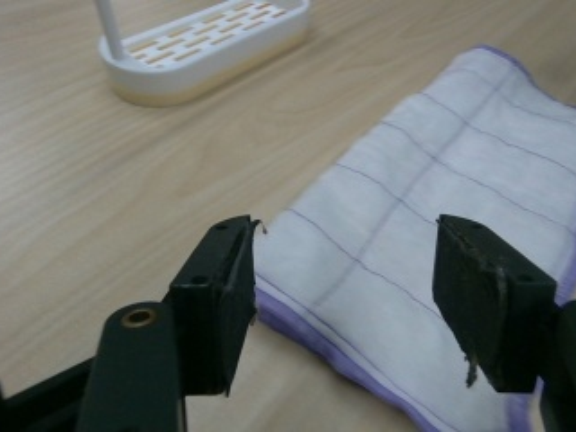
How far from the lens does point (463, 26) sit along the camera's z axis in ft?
1.165

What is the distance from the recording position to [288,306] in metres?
0.171

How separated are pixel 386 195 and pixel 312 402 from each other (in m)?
0.116

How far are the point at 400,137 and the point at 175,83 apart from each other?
143 mm

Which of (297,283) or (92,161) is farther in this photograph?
(92,161)

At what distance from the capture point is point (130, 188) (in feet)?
0.687

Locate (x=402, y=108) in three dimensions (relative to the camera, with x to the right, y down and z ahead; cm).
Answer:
(7.6, -7.1, 25.4)

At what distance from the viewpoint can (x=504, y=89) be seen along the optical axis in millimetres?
277

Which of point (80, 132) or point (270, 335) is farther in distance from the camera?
point (80, 132)

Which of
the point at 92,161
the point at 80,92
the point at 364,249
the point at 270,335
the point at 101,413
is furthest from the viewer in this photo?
the point at 80,92

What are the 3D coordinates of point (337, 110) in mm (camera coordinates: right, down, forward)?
(34, -71, 262)

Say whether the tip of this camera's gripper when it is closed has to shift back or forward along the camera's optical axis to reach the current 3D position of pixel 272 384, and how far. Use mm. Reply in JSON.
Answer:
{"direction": "forward", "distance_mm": 39}

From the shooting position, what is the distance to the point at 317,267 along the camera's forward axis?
185mm

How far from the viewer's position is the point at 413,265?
18.9 centimetres

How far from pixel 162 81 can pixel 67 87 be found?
7.0 cm

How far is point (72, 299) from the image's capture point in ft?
0.555

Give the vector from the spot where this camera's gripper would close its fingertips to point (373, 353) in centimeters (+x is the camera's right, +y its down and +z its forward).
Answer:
(1.8, 5.0, 4.8)

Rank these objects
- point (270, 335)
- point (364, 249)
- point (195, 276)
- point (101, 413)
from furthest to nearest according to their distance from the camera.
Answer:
point (364, 249) > point (270, 335) > point (195, 276) > point (101, 413)

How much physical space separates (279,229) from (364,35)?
22.0 cm

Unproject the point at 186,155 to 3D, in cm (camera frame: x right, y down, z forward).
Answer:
(-5.7, -3.4, 22.7)

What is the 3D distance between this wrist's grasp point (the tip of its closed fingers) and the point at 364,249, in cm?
8.3

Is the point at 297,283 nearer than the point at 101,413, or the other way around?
the point at 101,413

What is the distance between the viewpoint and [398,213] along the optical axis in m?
0.209

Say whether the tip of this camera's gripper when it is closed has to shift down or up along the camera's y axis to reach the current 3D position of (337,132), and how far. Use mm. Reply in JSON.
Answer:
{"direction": "up", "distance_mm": 61}

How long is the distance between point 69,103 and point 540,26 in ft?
1.385

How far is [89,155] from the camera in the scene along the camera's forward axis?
8.75 inches

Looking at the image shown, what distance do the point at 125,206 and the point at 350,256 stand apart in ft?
0.378
